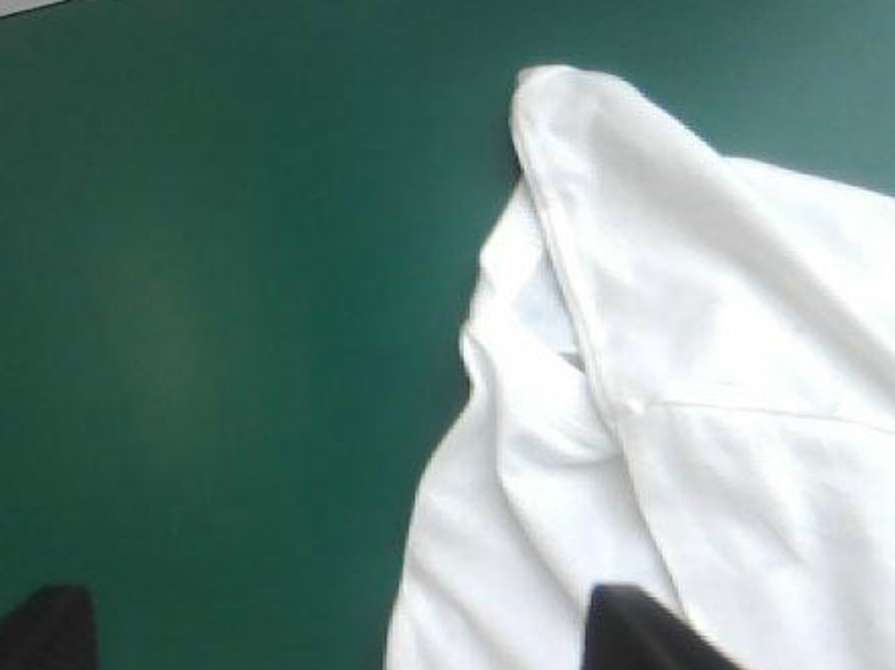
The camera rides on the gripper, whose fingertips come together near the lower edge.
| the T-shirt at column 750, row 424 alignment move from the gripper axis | right by 15.7 centimetres; down by 7.4 centimetres |
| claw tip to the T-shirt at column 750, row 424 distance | 30.4 centimetres |
